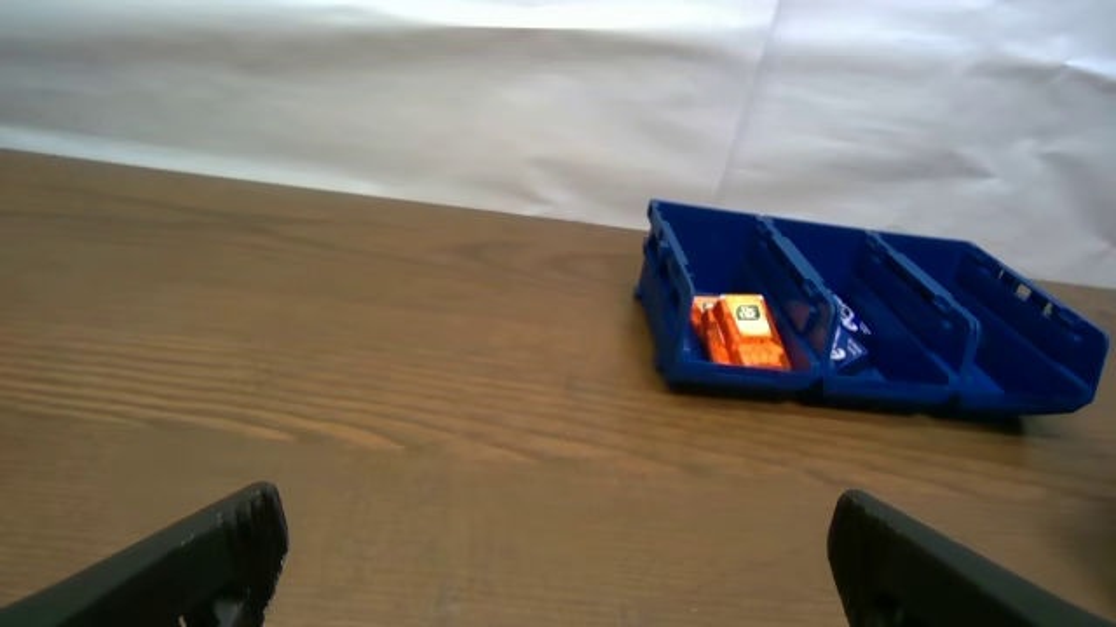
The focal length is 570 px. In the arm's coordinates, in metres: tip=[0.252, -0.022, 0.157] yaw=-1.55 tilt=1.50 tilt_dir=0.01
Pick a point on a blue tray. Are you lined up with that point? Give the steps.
Blue tray: at (954, 312)
Going straight down, the gripper lands: below the image
Error right in the image ≈ 0.275 m
Error up in the image ≈ 0.281 m
Image right, in the arm's axes = (cos(yaw), sin(yaw)) = (cos(-1.55), sin(-1.55)) = (0.021, -1.000)
Image up, in the arm's axes = (-sin(yaw), cos(yaw)) = (1.000, 0.021)
Move = error right · image right + error up · image up = 0.275 · (0.021, -1.000) + 0.281 · (1.000, 0.021) = (0.287, -0.269) m
New position = tip + move = (0.252, -0.022) + (0.287, -0.269) = (0.539, -0.291) m
Length of the move = √(0.287² + (-0.269)²) = 0.393 m
Lined up (within 0.02 m)? 0.393 ≥ 0.02, so no
